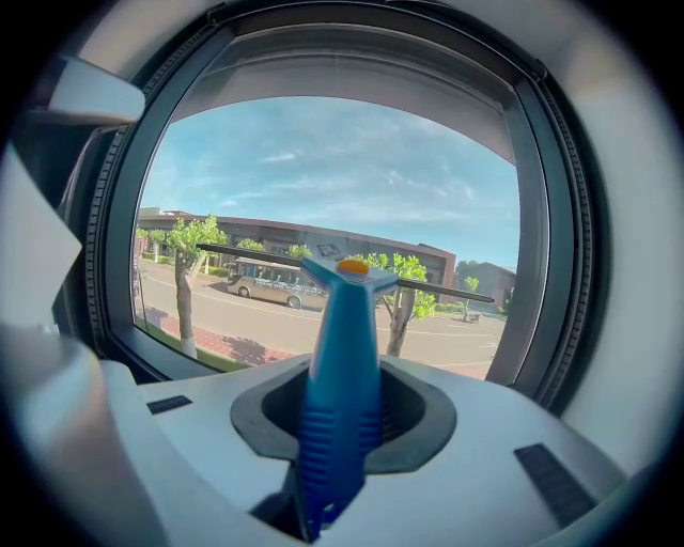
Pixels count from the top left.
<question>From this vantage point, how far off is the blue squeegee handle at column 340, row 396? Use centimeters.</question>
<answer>6.4 cm</answer>
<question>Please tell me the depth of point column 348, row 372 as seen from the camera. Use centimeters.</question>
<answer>7.2 cm</answer>
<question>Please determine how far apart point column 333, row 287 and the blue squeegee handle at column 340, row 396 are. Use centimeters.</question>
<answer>6.1 cm</answer>
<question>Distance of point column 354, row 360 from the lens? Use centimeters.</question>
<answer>7.6 cm</answer>
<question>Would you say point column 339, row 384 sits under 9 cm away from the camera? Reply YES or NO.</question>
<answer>YES</answer>
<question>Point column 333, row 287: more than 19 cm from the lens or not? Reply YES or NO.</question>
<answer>NO</answer>
